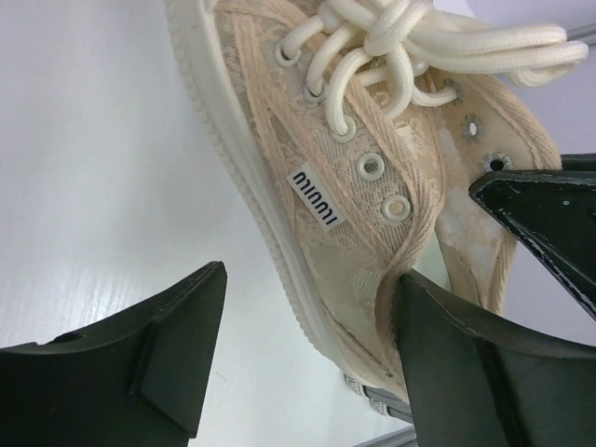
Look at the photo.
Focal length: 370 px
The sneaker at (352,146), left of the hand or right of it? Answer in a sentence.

To bring the tool in line with the sneaker at (352,146), nudge it right.

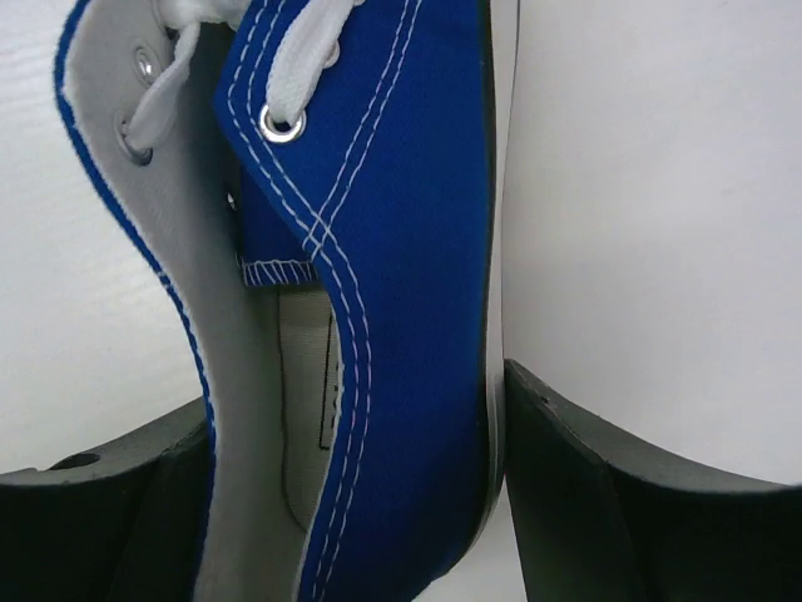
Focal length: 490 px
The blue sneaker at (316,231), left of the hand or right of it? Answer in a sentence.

To bring the tool in line with the blue sneaker at (316,231), nudge it left.

